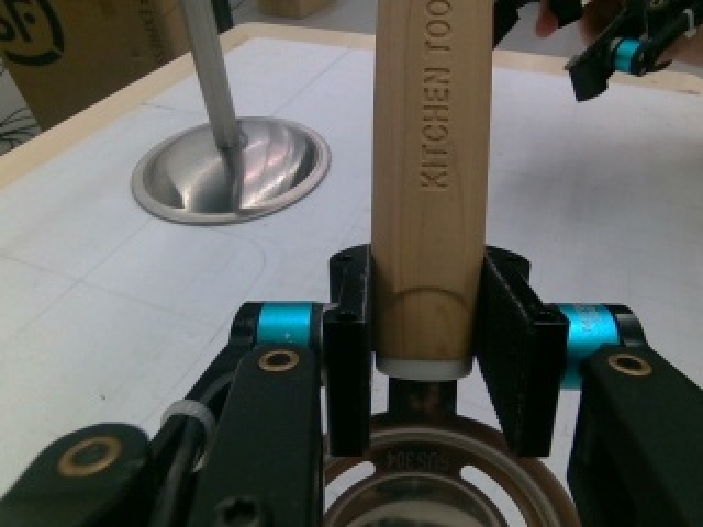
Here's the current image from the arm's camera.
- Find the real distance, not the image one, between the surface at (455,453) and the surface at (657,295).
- 22.9 cm
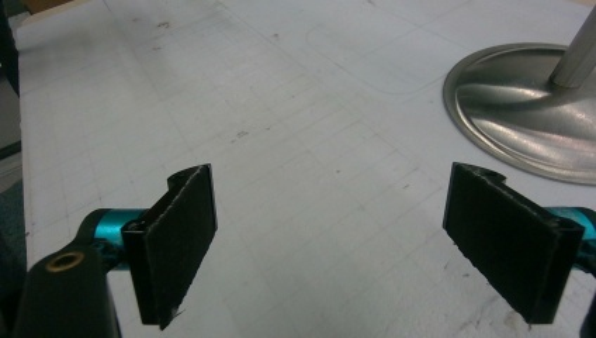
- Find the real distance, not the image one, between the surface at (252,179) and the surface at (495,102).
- 18.2 cm
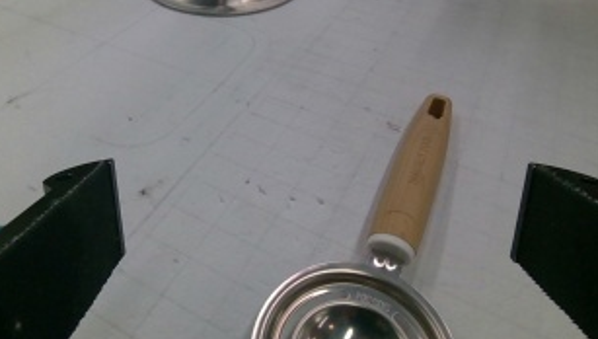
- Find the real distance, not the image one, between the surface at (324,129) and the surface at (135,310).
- 14.0 cm
